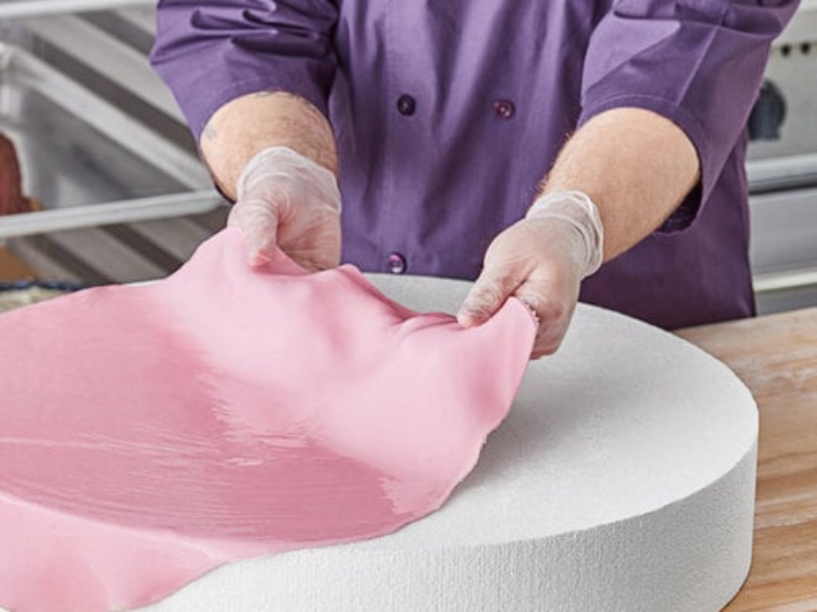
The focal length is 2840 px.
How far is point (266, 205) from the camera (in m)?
2.264
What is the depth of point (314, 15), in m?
2.608
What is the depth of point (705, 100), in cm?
237.1
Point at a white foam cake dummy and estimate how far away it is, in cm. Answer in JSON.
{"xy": [474, 568], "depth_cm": 192.6}
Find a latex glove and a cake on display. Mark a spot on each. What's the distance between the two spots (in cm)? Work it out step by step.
Latex glove: pixel (541, 266), depth ≈ 211.0 cm
Cake on display: pixel (4, 300), depth ≈ 321.9 cm
Difference in the image plane ≈ 52.9 cm
Depth difference = 321.9 − 211.0 = 110.9 cm
Total distance = √(difference in the image plane² + depth difference²) = √(52.9² + 110.9²) = 122.9 cm
